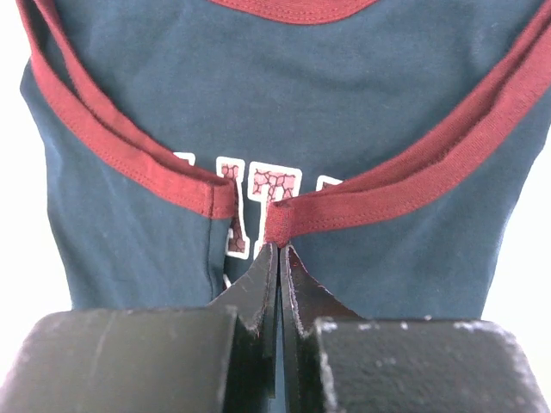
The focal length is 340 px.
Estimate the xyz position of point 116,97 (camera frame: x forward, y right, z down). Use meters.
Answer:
(0.193, -0.095, -0.066)

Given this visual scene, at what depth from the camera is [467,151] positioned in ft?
0.518

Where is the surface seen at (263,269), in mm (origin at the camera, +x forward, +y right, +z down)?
(109, -6, 19)

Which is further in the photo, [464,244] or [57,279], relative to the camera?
[57,279]

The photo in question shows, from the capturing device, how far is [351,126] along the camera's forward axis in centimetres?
17.1

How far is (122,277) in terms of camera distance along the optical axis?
8.54 inches

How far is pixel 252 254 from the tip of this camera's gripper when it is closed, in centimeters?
5.2

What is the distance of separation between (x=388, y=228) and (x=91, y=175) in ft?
0.564

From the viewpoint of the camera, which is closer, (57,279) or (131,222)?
(131,222)

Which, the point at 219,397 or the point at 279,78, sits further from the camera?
the point at 279,78

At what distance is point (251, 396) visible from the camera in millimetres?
55

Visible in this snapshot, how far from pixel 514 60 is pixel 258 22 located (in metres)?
0.119

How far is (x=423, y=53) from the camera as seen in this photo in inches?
6.14

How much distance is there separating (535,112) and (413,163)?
2.20 inches

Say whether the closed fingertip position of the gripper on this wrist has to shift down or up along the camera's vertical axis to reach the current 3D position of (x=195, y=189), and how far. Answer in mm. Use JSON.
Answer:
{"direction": "up", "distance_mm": 30}

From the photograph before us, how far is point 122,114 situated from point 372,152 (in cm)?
13.7

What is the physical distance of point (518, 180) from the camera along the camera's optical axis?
15.9 cm

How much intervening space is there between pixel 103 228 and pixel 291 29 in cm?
15.8

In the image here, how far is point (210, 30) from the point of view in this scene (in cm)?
17.3

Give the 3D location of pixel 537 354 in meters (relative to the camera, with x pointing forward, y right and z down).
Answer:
(0.180, 0.137, 0.076)

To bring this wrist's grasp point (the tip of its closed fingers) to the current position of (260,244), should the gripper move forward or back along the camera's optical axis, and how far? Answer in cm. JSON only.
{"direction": "forward", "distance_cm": 4.6}

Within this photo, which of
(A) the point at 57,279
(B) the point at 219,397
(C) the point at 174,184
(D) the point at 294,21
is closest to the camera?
(B) the point at 219,397

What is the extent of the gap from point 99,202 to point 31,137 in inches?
2.55

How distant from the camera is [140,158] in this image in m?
0.187

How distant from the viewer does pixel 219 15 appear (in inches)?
6.70

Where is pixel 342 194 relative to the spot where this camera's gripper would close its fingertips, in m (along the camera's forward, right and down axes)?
(0.020, 0.031, -0.026)

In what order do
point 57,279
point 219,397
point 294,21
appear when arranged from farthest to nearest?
point 57,279 → point 294,21 → point 219,397
